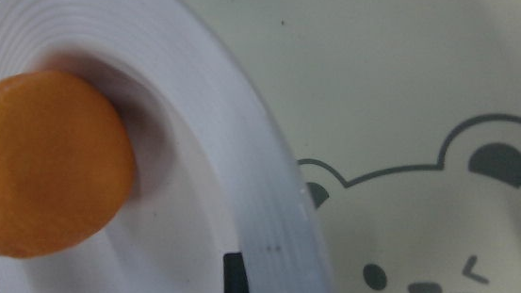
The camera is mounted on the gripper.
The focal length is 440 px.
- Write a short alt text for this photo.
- A round orange item sits in a white dish beside a pale surface printed with a cartoon animal face.
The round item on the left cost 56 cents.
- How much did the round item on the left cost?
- The round item on the left cost 56 cents.
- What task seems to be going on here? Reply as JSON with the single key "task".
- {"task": "picking up or placing a round orange item in a white dish"}
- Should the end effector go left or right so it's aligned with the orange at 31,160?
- left
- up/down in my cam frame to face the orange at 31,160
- up
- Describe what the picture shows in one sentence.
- The picture is a blurry close-up of a white dish holding a round orange item, next to a pale surface with a grey line drawing of a cartoon animal with rounded ears.
